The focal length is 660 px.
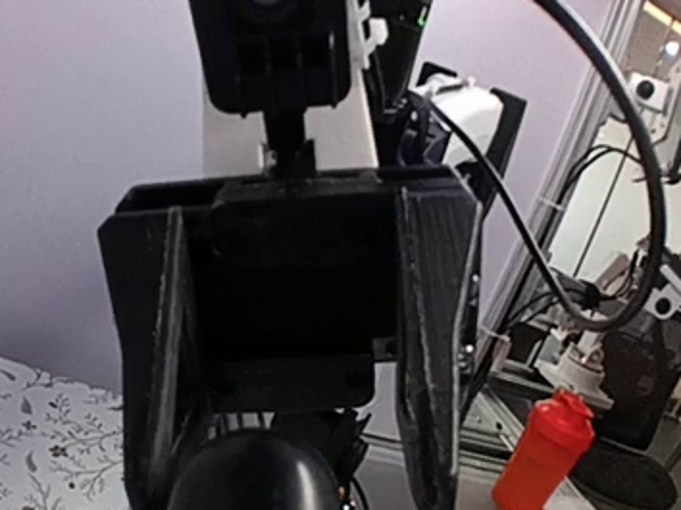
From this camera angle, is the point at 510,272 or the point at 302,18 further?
the point at 510,272

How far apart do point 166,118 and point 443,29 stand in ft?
1.091

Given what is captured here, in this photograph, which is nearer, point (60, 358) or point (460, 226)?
point (460, 226)

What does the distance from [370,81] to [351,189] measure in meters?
0.081

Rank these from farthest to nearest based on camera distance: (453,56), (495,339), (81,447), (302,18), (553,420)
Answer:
(495,339)
(553,420)
(453,56)
(81,447)
(302,18)

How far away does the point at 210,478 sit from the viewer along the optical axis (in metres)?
0.076

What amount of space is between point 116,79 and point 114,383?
14.43 inches

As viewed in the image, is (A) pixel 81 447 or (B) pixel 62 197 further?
(B) pixel 62 197

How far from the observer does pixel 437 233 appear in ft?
0.505

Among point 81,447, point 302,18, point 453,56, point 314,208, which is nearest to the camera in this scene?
point 302,18

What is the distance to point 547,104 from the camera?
2.558 feet

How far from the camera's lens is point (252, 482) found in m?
0.075

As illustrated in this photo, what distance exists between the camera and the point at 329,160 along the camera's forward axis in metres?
0.192

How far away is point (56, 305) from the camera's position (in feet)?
2.378

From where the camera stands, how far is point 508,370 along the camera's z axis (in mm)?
1392

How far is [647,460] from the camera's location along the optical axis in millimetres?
2234

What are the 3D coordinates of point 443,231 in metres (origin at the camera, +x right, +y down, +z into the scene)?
(0.024, -0.005, 0.155)

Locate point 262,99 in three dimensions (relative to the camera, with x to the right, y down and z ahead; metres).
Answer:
(-0.018, -0.037, 0.153)

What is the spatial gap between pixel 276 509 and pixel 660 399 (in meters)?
2.607

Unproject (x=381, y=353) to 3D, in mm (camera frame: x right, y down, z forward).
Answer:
(12, 29, 191)

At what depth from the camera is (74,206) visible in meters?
0.698

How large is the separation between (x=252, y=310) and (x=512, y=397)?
1189 mm

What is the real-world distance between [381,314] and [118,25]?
592 millimetres
